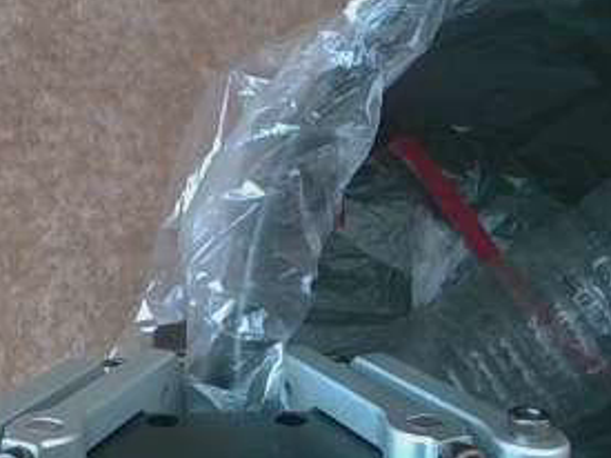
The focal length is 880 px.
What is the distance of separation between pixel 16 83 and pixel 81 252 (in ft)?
0.310

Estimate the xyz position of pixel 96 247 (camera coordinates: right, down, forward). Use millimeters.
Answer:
(-105, 10, 432)

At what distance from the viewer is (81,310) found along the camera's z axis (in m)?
0.425

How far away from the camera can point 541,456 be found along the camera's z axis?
143 millimetres

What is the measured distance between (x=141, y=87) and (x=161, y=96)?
0.012 meters

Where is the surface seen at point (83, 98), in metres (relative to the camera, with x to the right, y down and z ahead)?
(-0.116, -0.068, 0.443)

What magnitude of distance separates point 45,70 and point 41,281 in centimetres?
11.1

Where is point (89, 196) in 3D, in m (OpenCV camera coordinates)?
(-0.110, -0.016, 0.436)

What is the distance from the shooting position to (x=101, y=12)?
45.4 centimetres

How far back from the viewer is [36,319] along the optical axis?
41.7 cm

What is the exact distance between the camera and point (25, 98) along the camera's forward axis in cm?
43.3

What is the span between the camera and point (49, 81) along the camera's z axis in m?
0.439

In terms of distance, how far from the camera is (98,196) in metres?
0.437

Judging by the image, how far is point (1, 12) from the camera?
435mm

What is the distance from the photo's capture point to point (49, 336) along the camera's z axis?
16.42 inches
